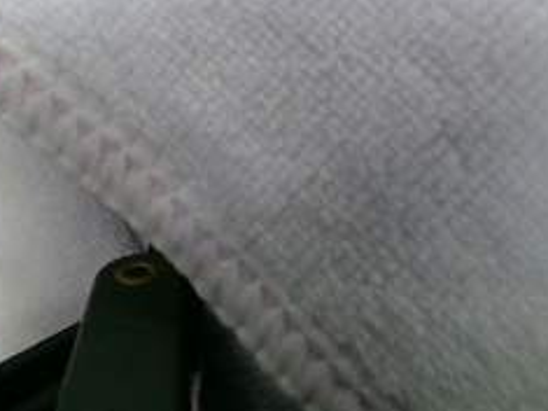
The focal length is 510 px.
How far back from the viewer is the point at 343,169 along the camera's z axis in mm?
61

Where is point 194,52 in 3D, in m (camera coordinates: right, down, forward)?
(-0.010, -0.020, 0.064)

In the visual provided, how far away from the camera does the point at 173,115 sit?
6.4 cm

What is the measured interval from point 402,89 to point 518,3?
1.8 centimetres

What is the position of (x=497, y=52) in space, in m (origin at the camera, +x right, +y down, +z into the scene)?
(0.027, -0.019, 0.061)

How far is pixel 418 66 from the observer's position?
6.1 cm

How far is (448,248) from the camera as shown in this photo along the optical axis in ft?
0.194

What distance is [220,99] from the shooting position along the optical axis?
0.064 m

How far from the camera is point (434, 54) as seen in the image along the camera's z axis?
61 millimetres

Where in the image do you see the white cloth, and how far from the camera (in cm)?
(339, 159), 6.1 cm

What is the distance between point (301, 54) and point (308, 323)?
0.033m

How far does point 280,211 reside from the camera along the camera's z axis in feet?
0.202

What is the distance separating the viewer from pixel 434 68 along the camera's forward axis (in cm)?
6.0

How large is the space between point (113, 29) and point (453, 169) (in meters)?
0.047

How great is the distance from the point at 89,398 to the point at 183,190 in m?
0.026
